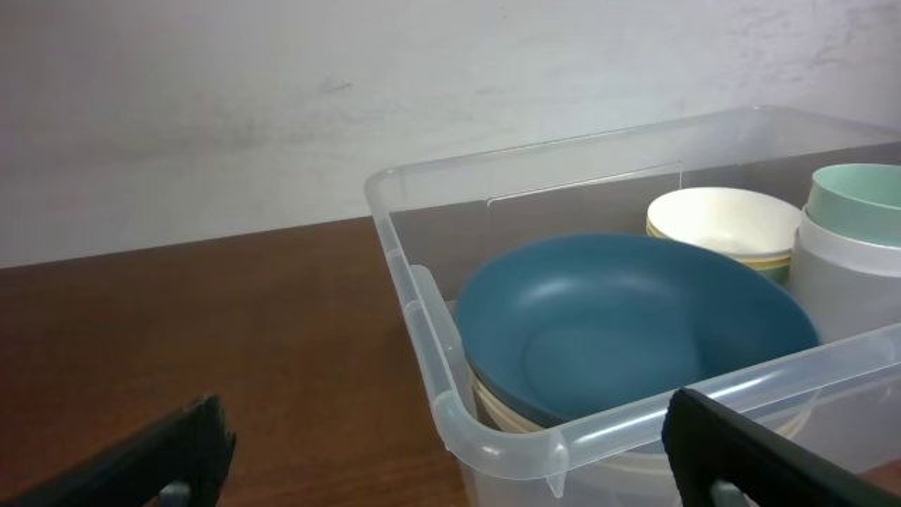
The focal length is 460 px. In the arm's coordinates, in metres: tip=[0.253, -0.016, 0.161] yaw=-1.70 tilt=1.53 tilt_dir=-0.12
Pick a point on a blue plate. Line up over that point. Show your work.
Blue plate: at (618, 331)
Where the gripper would land: below the image
Error right in the image ≈ 0.109 m
Error up in the image ≈ 0.196 m
Image right, in the arm's axes = (cos(yaw), sin(yaw)) = (cos(-1.70), sin(-1.70)) = (-0.129, -0.992)
Image up, in the arm's axes = (-sin(yaw), cos(yaw)) = (0.992, -0.129)
Move = error right × image right + error up × image up = 0.109 × (-0.129, -0.992) + 0.196 × (0.992, -0.129) = (0.180, -0.133) m
Target = tip + move = (0.253, -0.016) + (0.180, -0.133) = (0.433, -0.149) m
Distance to move = √(0.180² + (-0.133)²) = 0.224 m
Lined up before moving (within 0.02 m)? 0.224 ≥ 0.02, so no
